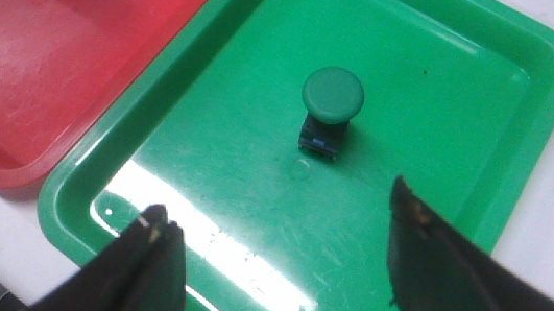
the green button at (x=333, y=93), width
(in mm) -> 37 mm
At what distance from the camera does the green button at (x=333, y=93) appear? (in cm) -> 31 cm
